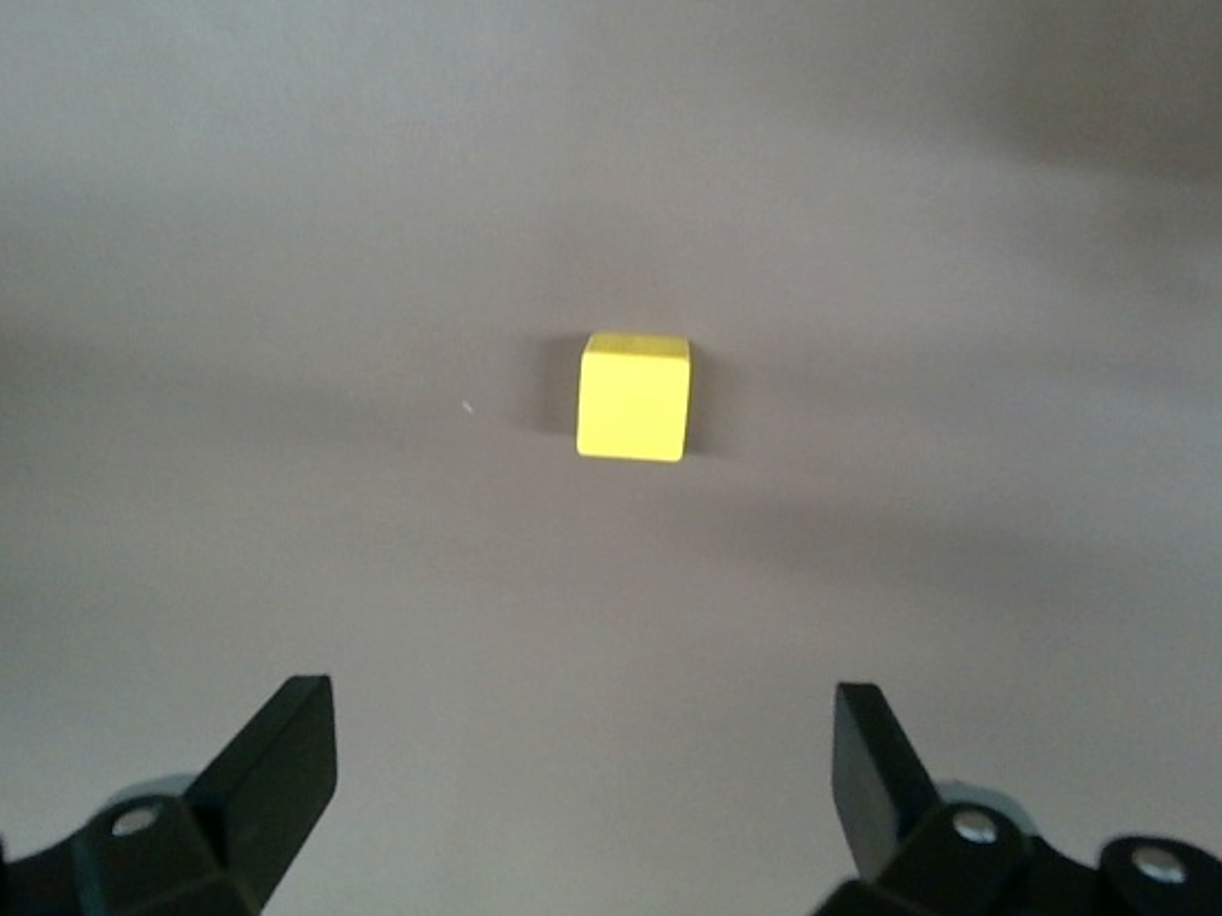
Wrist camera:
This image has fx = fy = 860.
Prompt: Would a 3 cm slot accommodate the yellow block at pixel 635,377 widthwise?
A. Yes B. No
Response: B. No

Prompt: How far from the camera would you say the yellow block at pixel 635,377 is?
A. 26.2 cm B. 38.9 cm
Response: B. 38.9 cm

